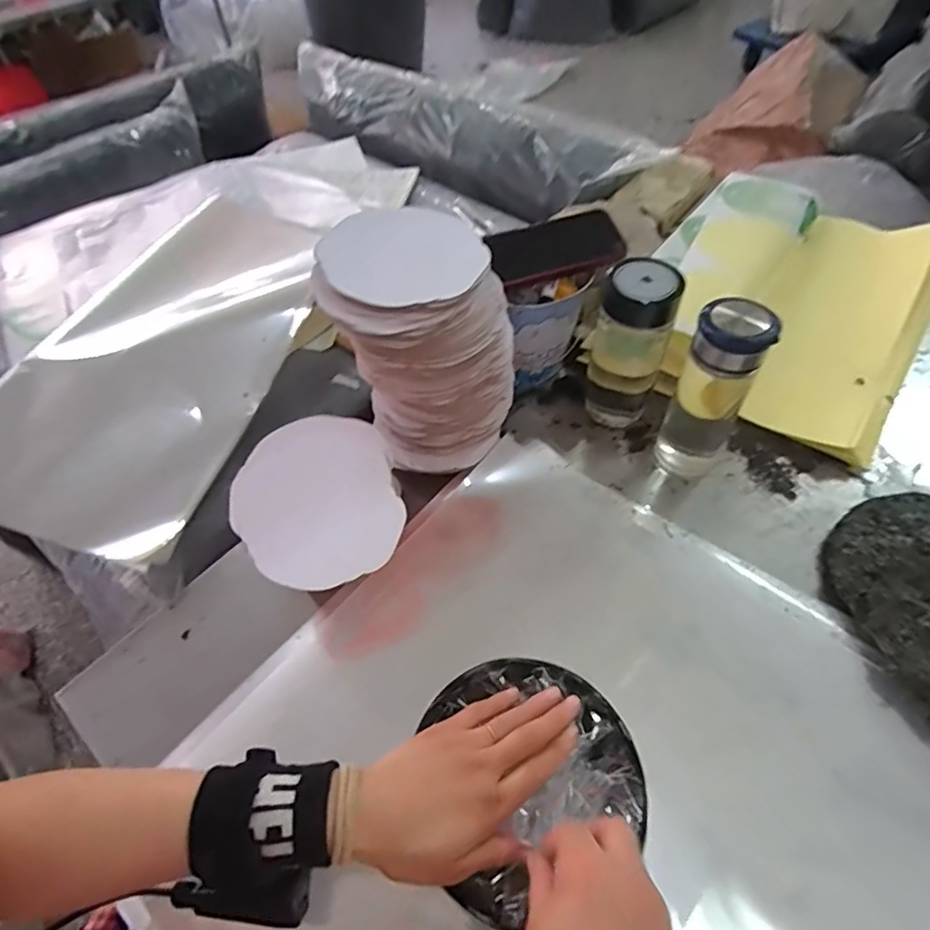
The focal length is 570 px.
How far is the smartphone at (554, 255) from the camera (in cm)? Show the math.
Opposite edges: (491, 267), (621, 234)
Actual size across the line of sight ≈ 15.4 cm
Size in the image = √((621 - 491)² + (267 - 234)²) = 134 px
Depth = focal length · actual size / size in the image = 570 · 15.4 / 134 = 65.5 cm
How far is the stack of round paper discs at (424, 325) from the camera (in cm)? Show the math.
Opposite edges: (362, 211), (480, 461)
Actual size across the line of sight ≈ 27.3 cm
Size in the image = √((480 - 362)² + (461 - 211)²) = 276 px
Depth = focal length · actual size / size in the image = 570 · 27.3 / 276 = 56.4 cm
